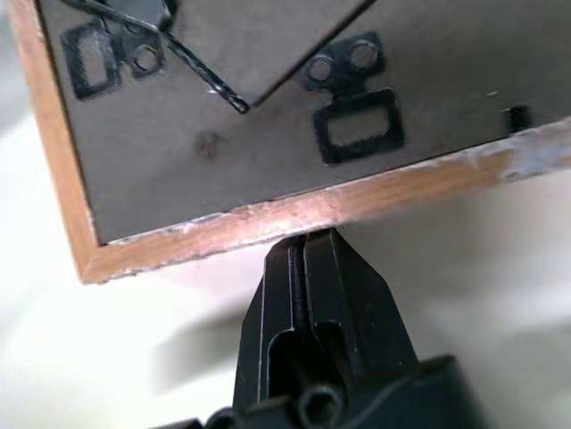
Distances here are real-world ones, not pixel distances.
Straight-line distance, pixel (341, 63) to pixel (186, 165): 1.8 inches.
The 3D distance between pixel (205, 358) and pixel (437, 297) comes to 3.1 inches.
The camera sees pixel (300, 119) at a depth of 3.3 inches.
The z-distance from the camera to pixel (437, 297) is 4.1 inches.
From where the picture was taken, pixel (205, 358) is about 4.8 inches away.
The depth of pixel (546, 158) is 2.8 inches.
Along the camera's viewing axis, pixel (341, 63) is 3.2 inches out.
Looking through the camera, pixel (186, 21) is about 3.5 inches away.
